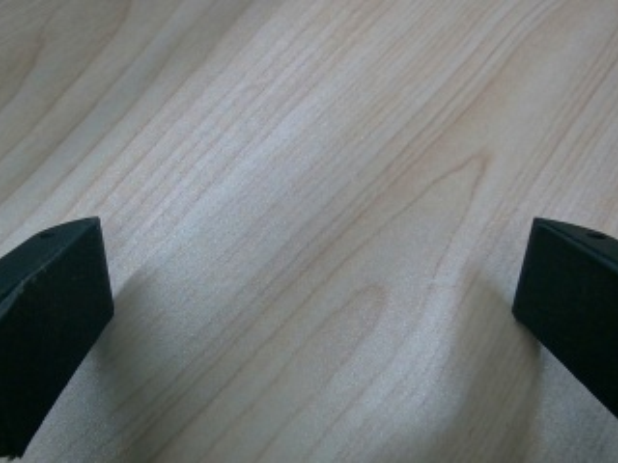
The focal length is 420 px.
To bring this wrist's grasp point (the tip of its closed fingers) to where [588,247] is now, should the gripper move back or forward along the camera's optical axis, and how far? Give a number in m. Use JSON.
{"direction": "back", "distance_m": 0.033}

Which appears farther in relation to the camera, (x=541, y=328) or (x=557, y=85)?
(x=557, y=85)

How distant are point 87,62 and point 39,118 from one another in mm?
30

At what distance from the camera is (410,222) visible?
0.458 feet

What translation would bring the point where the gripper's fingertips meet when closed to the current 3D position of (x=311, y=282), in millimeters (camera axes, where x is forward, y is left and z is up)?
(15, 0, -8)

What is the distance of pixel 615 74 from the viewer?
0.170m

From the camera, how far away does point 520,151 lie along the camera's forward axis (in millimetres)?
153

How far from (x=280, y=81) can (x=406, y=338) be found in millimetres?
102

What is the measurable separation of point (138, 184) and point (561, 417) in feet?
0.453

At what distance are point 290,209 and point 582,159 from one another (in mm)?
104

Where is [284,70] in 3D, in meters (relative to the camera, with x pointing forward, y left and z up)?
(0.160, 0.009, 0.062)

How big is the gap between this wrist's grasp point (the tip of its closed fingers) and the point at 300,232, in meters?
0.023

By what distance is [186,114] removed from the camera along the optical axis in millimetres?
150

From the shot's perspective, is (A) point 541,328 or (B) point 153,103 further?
(B) point 153,103

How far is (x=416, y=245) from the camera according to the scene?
0.447 ft

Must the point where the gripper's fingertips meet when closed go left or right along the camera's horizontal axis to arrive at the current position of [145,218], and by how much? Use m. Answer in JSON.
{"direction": "left", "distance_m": 0.055}

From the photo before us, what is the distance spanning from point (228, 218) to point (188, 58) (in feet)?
0.235

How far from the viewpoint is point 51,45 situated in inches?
6.23

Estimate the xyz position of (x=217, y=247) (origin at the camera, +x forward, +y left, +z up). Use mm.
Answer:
(132, 29, -5)

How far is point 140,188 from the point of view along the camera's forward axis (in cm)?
13.8

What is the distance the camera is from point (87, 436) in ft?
0.291

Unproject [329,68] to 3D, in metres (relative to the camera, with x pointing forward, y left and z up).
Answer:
(0.163, -0.008, 0.063)

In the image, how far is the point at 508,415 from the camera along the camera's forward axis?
0.387ft

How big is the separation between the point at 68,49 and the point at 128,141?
54mm

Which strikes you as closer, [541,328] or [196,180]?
[541,328]
